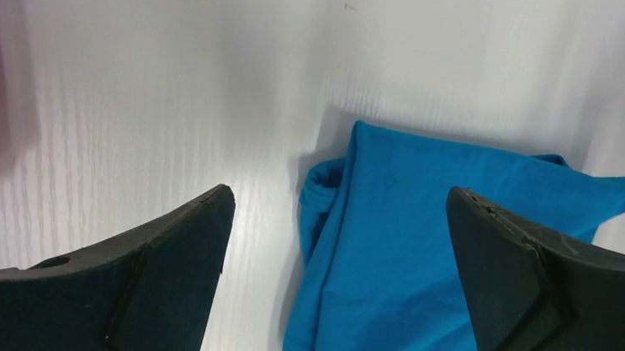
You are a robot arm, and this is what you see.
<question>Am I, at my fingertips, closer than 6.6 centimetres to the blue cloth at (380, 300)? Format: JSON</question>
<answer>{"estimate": false}</answer>
